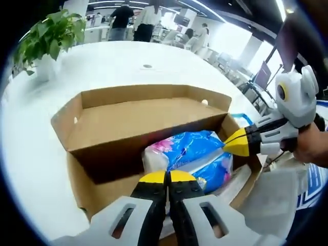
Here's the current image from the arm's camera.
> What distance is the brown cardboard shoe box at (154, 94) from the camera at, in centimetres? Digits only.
27.5
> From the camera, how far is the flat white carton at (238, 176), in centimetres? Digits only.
15.2
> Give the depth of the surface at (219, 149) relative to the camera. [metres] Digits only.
0.152
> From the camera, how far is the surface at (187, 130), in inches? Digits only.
6.8
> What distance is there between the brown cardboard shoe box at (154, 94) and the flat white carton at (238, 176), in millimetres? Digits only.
270
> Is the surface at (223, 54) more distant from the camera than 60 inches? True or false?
True.
